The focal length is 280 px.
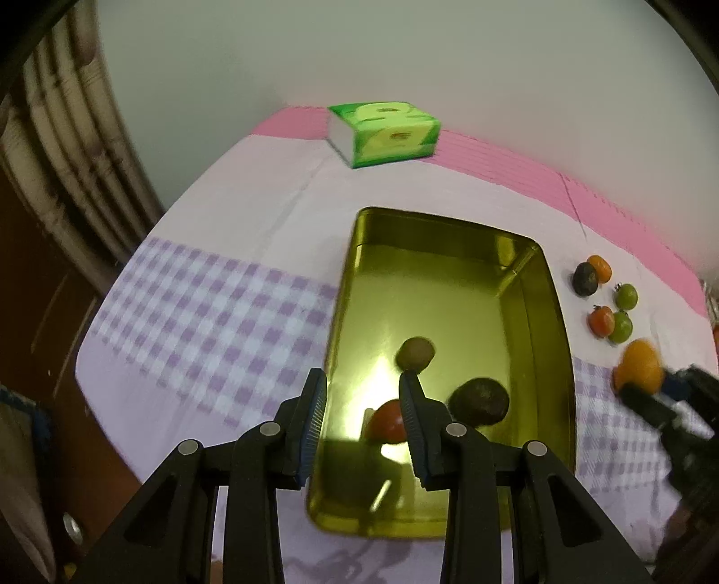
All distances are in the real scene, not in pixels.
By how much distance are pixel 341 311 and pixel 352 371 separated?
0.048 metres

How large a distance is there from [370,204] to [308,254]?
9.7cm

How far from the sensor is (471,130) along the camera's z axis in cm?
40.1

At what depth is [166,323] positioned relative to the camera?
0.208 metres

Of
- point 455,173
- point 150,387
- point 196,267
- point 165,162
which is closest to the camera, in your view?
point 150,387

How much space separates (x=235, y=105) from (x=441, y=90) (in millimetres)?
443

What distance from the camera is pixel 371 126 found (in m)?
0.284

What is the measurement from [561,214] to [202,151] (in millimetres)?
845

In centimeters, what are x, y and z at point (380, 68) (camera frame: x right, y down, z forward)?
(3.5, -40.8, 34.9)

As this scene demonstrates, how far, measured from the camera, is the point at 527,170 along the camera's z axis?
37.7cm

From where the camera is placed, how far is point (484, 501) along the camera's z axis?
0.154ft

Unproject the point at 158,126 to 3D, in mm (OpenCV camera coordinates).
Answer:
(-593, -523, 519)

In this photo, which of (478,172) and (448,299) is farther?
(478,172)

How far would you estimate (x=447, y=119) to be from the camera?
400mm

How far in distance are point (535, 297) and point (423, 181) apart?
7.91 inches

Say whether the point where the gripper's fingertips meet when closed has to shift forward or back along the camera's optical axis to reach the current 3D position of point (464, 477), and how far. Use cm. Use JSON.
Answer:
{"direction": "back", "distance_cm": 7.5}

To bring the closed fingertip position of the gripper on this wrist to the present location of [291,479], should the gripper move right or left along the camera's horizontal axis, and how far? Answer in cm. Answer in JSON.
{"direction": "left", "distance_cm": 1.8}

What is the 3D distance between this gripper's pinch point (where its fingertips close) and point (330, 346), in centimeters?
3.5

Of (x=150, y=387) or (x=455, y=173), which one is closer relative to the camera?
(x=150, y=387)

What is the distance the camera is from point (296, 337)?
0.687ft

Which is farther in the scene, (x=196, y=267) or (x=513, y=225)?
(x=513, y=225)

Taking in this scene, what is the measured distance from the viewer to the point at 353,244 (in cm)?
21.5

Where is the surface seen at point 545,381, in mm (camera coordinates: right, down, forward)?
(152, 64, 184)

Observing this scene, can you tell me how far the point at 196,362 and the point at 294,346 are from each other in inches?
3.36

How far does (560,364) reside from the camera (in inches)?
6.63

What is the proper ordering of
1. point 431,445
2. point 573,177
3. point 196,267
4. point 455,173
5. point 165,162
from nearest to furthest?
point 431,445 < point 196,267 < point 455,173 < point 573,177 < point 165,162

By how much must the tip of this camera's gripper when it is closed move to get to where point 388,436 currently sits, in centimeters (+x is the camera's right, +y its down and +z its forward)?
(1.8, 4.8, 2.7)
